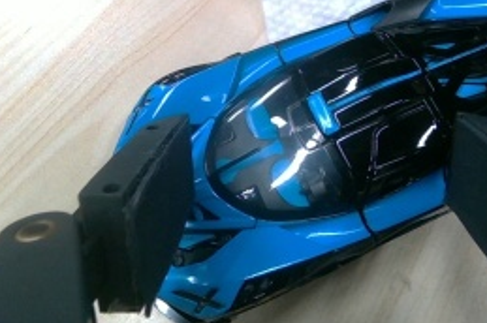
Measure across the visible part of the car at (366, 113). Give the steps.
True size ≈ 6.1 cm
Opposite edges: (324, 27), (421, 224)
Size in the image = √((421 − 324)² + (224 − 27)²) = 220 px
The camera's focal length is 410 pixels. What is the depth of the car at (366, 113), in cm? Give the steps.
Distance from the camera = focal length × true size / size in the image = 410 × 6.1 / 220 = 11.4 cm
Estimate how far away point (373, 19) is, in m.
0.122
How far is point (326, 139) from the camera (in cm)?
10.1
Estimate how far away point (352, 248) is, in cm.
9.6
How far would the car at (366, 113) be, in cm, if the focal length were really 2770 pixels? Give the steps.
Distance from the camera = focal length × true size / size in the image = 2770 × 6.1 / 220 = 76.8 cm
